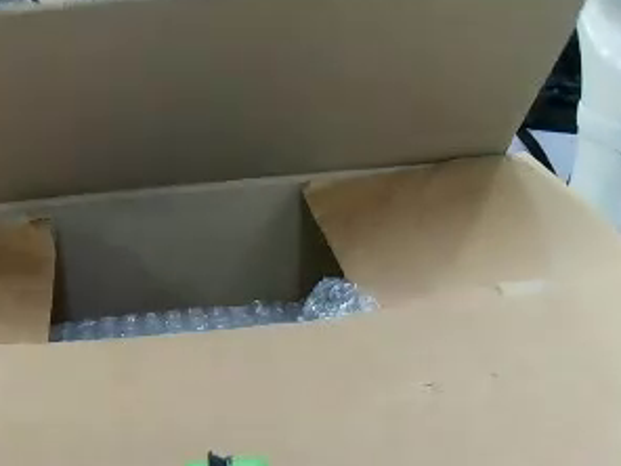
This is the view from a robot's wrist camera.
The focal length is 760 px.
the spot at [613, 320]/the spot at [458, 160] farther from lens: spot at [458, 160]
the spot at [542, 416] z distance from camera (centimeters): 19.9
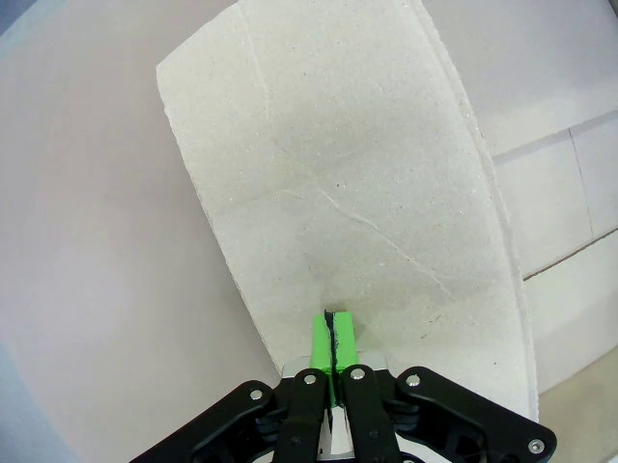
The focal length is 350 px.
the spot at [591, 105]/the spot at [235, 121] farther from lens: spot at [591, 105]
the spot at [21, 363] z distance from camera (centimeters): 28.9
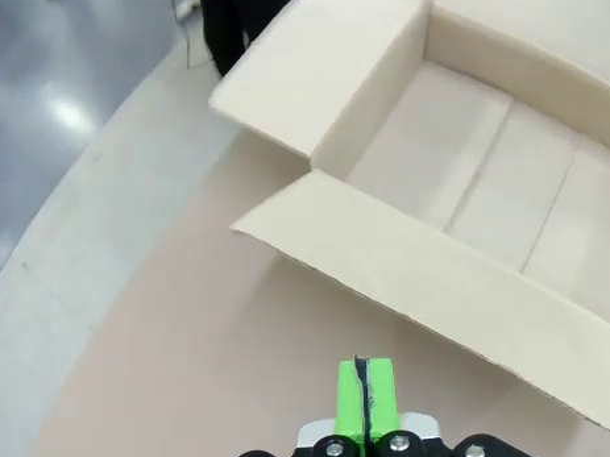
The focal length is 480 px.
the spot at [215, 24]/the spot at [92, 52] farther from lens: spot at [92, 52]
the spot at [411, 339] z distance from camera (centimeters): 45.5
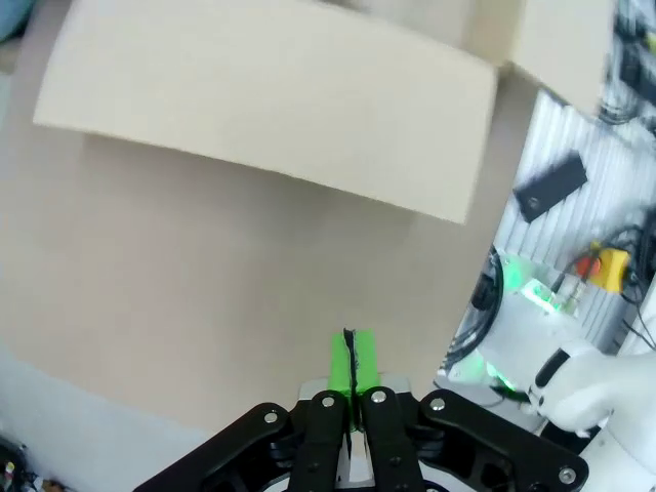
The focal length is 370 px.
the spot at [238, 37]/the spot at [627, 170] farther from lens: spot at [627, 170]
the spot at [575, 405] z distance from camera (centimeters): 34.4
